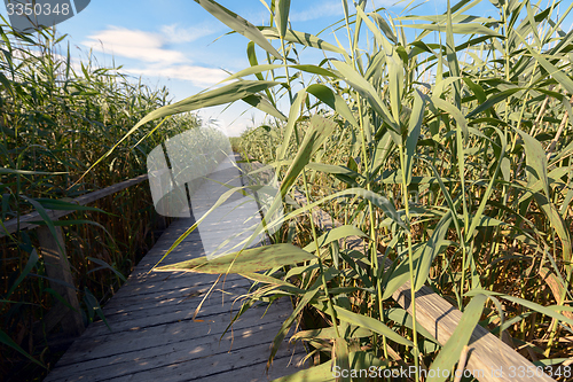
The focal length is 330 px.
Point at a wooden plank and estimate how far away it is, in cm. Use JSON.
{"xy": [446, 321], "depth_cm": 118.4}
